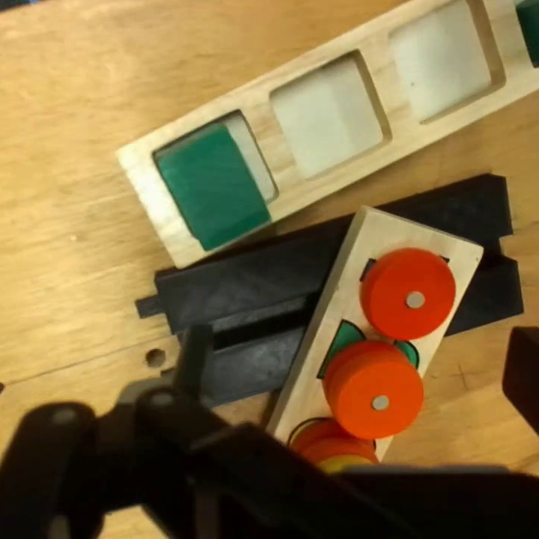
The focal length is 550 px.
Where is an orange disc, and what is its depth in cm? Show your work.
Pixel: (374, 390)
Endpoints: (350, 344), (395, 434)
Apparent span = √((395 − 350)² + (434 − 344)²) = 101 px
Actual span ≈ 4.0 cm
Depth = focal length × actual span ÷ apparent span = 550 × 4.0 ÷ 101 = 21.8 cm
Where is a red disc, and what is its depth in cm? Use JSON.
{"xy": [403, 287], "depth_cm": 20.9}
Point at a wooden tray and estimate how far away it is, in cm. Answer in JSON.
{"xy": [391, 87], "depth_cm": 21.9}
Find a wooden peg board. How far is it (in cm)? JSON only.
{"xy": [391, 233], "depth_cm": 21.4}
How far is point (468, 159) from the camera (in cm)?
24.1
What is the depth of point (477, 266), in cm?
24.4
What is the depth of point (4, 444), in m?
0.252
